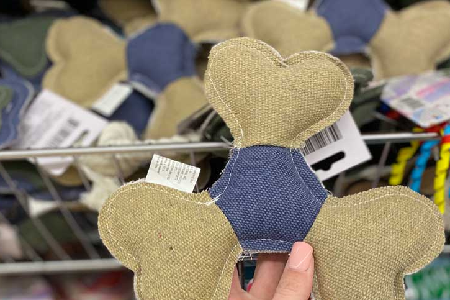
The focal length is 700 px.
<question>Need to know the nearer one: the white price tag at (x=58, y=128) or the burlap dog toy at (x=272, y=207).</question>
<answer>The nearer one is the burlap dog toy.</answer>
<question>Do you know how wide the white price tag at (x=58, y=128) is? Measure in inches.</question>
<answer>Around 2.7 inches across.</answer>
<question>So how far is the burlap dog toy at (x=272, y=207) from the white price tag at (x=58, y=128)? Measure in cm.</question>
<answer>approx 23.5 centimeters</answer>
